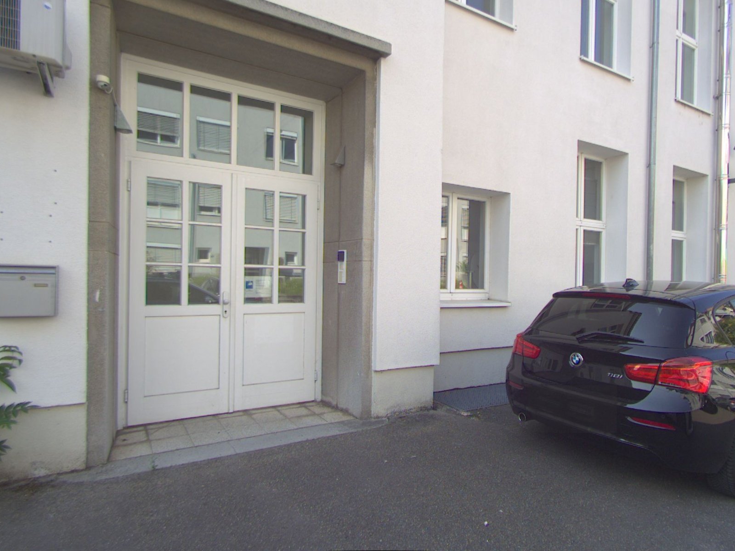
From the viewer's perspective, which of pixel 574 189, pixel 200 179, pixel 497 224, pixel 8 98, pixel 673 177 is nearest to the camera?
pixel 8 98

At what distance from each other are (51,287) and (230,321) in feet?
5.41

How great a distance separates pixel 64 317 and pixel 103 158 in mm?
1187

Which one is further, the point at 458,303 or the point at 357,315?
the point at 458,303

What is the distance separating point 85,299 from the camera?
10.8ft

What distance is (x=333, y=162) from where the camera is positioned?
482 centimetres

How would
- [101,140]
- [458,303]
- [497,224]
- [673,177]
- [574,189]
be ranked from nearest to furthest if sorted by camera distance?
[101,140]
[458,303]
[497,224]
[574,189]
[673,177]

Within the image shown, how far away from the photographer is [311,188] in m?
4.97

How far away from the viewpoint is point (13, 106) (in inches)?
119

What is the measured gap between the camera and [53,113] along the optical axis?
311cm

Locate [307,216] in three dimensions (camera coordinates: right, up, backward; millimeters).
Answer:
(-661, 619, -4994)

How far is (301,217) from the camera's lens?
4.95m

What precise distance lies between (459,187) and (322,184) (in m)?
2.03

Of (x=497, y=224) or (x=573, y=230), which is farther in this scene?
(x=573, y=230)

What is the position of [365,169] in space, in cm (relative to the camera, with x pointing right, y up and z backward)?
(-2, 99, -442)

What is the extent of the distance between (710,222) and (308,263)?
8687 millimetres

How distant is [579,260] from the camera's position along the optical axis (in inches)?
336

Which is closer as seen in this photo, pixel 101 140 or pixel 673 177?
pixel 101 140

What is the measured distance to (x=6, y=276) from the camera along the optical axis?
292 centimetres

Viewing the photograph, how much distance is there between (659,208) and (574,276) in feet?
7.46

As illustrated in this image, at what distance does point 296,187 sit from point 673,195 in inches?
336

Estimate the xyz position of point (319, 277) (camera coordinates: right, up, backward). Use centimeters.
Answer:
(-53, -2, -506)

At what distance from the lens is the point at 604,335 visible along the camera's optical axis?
324cm
